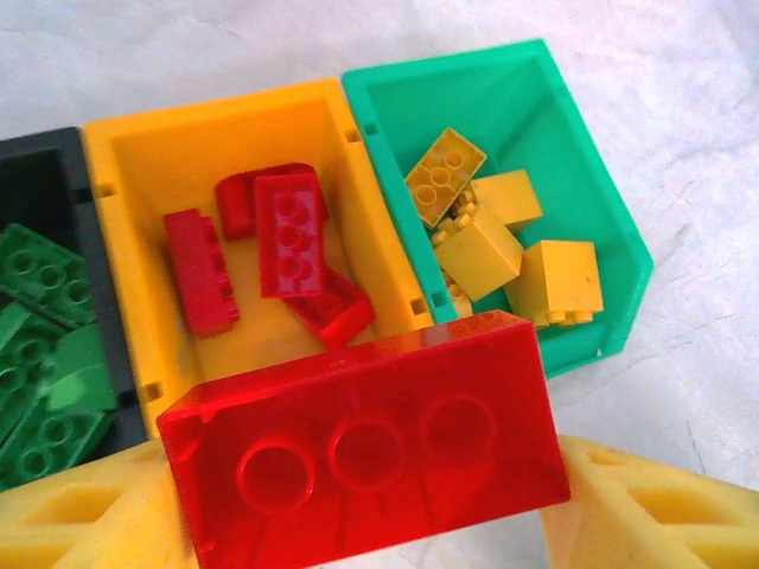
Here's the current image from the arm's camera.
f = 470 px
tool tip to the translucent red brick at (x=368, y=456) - 1.5 cm
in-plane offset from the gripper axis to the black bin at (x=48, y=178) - left: 15.3 cm, up: 2.3 cm
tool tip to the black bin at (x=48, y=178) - 21.4 cm
